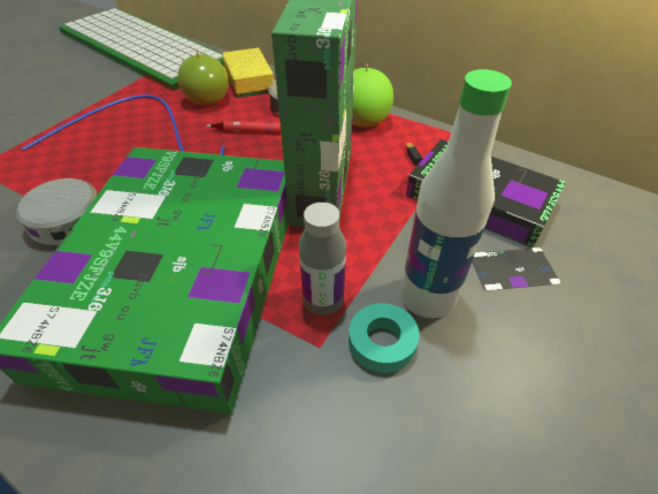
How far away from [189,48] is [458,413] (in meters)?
0.77

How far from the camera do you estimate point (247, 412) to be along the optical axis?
37.4 cm

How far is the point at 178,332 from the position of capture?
36.3 centimetres

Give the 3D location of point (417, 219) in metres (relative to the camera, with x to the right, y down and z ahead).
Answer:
(0.076, -0.023, 0.379)

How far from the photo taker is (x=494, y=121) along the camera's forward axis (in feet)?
0.99

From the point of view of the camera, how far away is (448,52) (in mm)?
952

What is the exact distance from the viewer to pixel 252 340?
0.42m

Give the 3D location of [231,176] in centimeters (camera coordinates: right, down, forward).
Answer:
(-10.8, -7.8, 50.5)

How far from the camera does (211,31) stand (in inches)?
51.79

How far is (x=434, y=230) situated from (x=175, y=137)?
0.46m

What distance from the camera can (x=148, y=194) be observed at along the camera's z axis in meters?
0.48

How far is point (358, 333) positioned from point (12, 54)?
34.36 inches

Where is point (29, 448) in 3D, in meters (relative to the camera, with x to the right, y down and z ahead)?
(-0.242, 0.164, 0.355)

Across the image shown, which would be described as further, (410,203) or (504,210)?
(410,203)

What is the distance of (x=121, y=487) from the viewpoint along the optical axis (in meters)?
0.33

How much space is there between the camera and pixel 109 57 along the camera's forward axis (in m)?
0.84

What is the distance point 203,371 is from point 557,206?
1.540 feet

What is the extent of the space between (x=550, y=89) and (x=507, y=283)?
58.7 cm

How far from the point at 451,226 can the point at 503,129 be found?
73.2 cm
